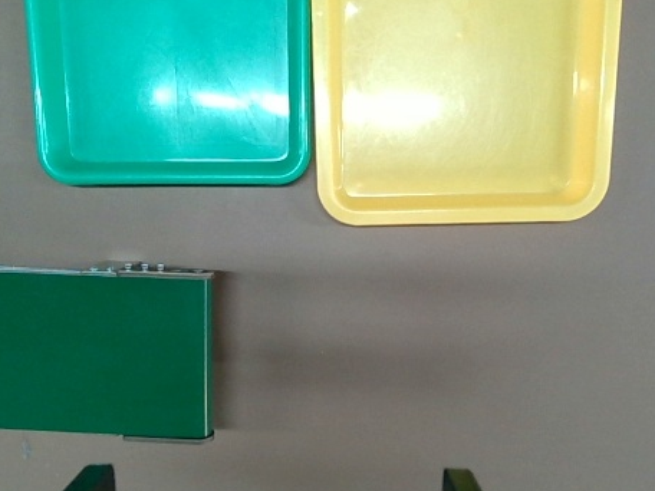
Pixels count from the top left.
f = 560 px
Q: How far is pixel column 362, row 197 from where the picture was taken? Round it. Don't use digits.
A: fifty-four centimetres
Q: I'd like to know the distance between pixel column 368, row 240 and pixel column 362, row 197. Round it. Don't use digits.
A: four centimetres
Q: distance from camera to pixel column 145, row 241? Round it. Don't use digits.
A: fifty-five centimetres
